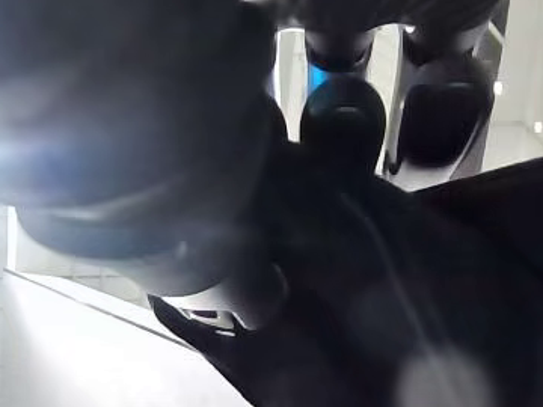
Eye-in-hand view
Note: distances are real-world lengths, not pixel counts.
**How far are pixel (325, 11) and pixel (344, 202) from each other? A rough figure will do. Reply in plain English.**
Going straight from pixel (325, 11) to pixel (344, 202) covers 36 mm.

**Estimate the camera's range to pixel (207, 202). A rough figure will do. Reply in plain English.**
Along the camera's viewing axis, pixel (207, 202) is 63 mm out.

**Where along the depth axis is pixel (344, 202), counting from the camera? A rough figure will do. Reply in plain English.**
The depth of pixel (344, 202) is 89 mm.

